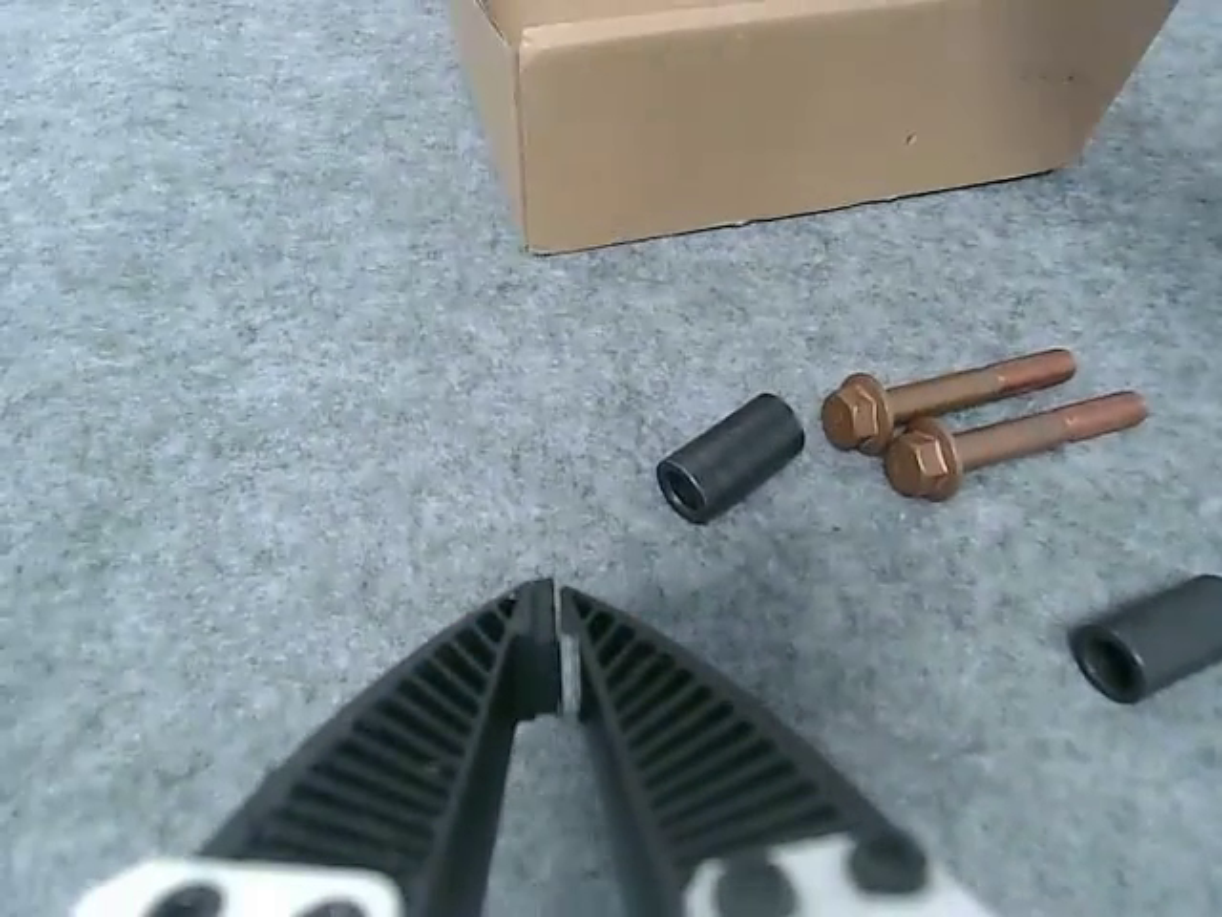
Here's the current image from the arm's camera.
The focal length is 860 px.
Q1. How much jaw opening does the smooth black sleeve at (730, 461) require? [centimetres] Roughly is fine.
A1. The smooth black sleeve at (730, 461): about 2 centimetres.

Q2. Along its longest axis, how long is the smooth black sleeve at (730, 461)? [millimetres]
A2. Roughly 37 millimetres at its longest.

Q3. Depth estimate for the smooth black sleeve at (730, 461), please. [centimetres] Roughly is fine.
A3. 20 centimetres, roughly.

